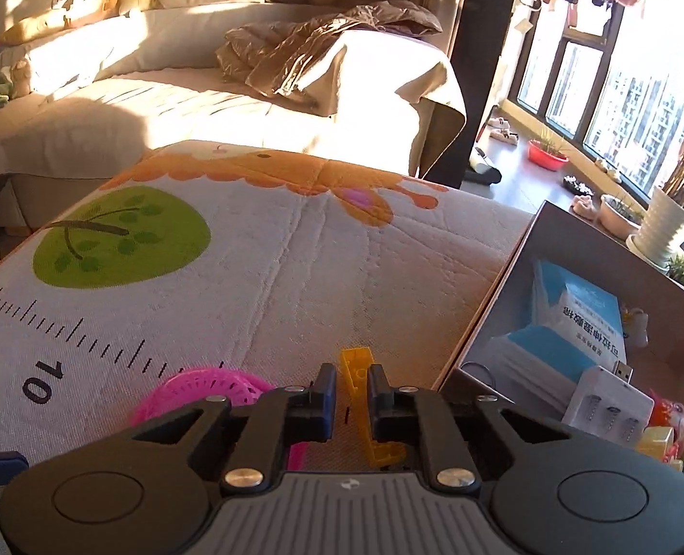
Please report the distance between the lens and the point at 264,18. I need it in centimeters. Somewhere near 105.9 cm.
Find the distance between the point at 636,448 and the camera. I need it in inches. Depth: 4.7 in.
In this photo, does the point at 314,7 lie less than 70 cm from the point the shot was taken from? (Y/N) N
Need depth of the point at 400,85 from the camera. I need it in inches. 28.6 in or so.
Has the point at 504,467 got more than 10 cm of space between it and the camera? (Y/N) N
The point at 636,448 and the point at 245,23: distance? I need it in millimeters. 1487 mm
